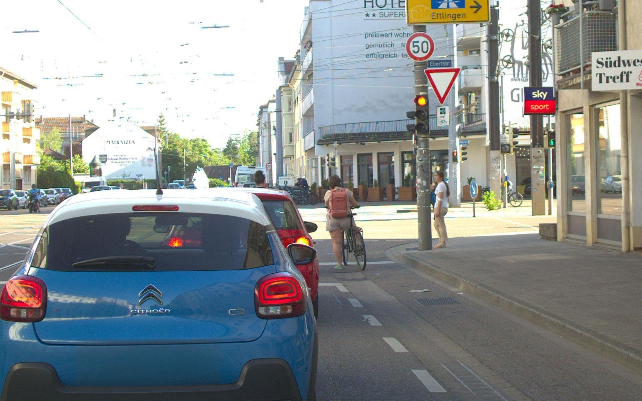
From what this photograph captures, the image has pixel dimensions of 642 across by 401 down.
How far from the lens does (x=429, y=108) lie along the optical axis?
7431 centimetres

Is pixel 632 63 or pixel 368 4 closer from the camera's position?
pixel 632 63

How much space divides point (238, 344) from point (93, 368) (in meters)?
0.71

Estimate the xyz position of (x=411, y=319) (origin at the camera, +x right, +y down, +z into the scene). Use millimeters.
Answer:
(1065, 1407, 13172)

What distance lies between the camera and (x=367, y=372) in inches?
368

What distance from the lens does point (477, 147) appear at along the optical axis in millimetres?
67504

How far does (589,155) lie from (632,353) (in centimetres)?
1345

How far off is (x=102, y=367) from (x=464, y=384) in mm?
4167

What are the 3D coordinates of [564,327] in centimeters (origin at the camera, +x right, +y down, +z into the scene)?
(239, 127, 1115)

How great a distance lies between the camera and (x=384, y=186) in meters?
67.9

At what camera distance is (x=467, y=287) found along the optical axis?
1621cm

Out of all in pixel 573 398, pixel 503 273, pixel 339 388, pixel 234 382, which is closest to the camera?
pixel 234 382

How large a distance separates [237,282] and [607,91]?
43.3ft

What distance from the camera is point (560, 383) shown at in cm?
860

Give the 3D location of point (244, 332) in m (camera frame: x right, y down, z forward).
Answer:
(-0.37, 0.67, 5.64)

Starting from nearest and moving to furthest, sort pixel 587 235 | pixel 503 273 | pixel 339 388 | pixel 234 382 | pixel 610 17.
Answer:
pixel 234 382
pixel 339 388
pixel 503 273
pixel 610 17
pixel 587 235

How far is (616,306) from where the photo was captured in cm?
1224

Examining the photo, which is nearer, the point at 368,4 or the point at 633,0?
the point at 633,0

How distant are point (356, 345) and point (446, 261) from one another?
29.2 feet

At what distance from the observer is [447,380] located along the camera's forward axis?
9017 millimetres

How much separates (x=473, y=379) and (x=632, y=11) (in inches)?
451

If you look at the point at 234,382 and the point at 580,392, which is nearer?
the point at 234,382

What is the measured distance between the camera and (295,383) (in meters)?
5.66
